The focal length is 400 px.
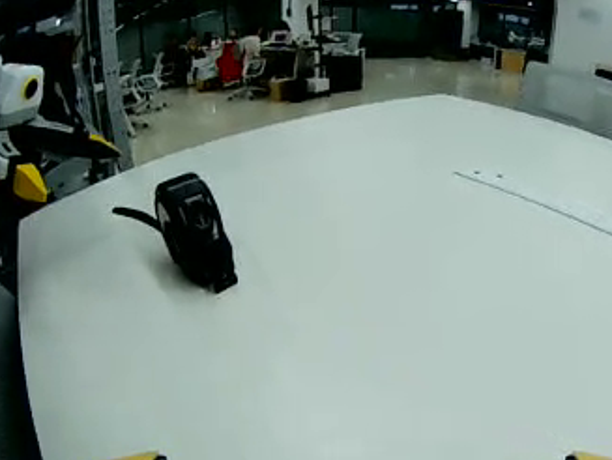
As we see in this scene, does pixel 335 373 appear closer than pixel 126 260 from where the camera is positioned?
Yes

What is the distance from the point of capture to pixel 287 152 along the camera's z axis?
663 mm

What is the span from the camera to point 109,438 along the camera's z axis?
211 mm

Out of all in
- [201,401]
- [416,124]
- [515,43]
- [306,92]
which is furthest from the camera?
[515,43]

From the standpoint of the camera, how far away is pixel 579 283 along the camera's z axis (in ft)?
0.999

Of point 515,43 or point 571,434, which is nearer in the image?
point 571,434

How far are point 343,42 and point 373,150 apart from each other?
5.231 metres

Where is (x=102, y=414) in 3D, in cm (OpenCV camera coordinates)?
(-14.8, 12.1, 22.9)

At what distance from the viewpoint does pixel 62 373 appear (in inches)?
10.36

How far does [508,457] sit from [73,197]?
704 mm

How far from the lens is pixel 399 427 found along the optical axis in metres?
0.207

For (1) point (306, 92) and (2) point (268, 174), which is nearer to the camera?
(2) point (268, 174)

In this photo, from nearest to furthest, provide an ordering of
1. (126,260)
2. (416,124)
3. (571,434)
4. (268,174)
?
1. (571,434)
2. (126,260)
3. (268,174)
4. (416,124)

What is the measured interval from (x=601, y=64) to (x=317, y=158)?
5652 mm

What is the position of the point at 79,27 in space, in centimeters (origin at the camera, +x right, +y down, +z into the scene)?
(-95.9, -85.2, 128.4)

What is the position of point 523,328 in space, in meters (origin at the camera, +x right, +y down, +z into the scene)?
(0.167, 0.074, 0.265)

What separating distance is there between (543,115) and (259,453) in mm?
1233

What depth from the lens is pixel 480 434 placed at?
0.193m

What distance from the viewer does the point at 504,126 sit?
0.807 m

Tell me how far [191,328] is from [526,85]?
1248 mm

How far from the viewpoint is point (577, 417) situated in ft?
0.612

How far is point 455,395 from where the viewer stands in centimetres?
22.2

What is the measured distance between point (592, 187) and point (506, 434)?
0.497m
